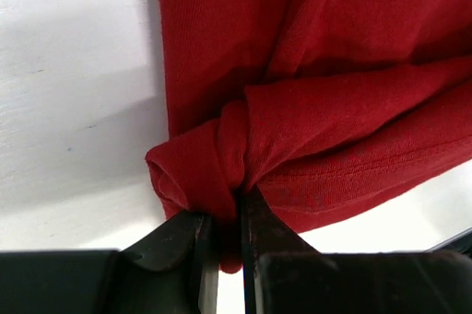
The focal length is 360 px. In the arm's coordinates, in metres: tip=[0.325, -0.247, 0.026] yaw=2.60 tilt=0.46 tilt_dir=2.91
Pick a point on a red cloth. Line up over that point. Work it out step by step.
Red cloth: pixel (348, 59)
Spot straight below the gripper: (221, 163)
Error right in the image ≈ 0.047 m
Error up in the image ≈ 0.047 m
Image right, in the arm's axes = (cos(yaw), sin(yaw)) = (cos(2.60), sin(2.60)) = (-0.857, 0.516)
Image up, in the arm's axes = (-sin(yaw), cos(yaw)) = (-0.516, -0.857)
Move = error right · image right + error up · image up = 0.047 · (-0.857, 0.516) + 0.047 · (-0.516, -0.857) = (-0.065, -0.016) m
New position = tip + move = (0.325, -0.247) + (-0.065, -0.016) = (0.260, -0.263) m
Distance to move = √((-0.065)² + (-0.016)²) = 0.067 m
Lined up before moving (within 0.02 m)? 0.067 ≥ 0.02, so no
